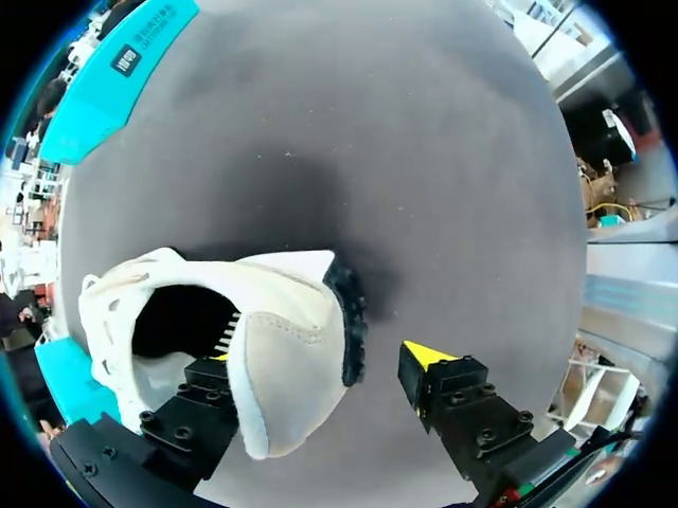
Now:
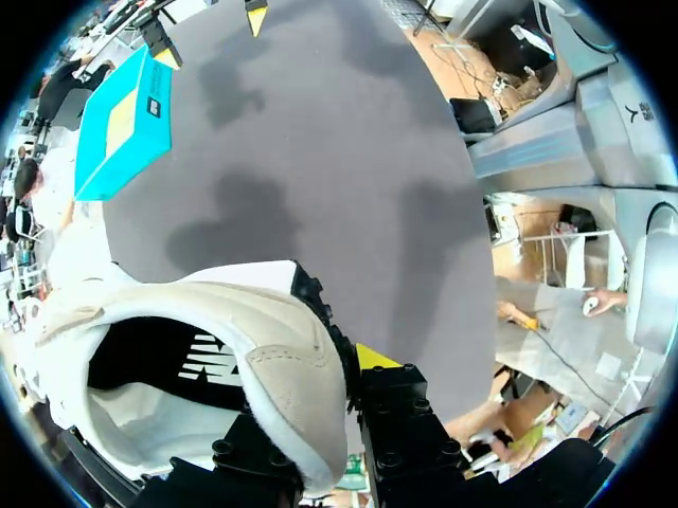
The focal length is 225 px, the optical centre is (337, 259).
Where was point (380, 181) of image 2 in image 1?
[434, 337]
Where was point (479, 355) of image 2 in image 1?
out of view
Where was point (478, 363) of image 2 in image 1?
out of view
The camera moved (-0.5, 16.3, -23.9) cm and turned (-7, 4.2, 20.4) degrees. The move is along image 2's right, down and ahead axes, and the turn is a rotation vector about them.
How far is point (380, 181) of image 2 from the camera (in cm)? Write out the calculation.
In image 1: (434, 337)
Lens distortion: too large to triangulate
Estimated depth ~ 40.7 cm
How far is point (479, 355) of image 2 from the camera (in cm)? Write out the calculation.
In image 1: out of view, so can't triangulate
Estimated depth ~ 48.3 cm
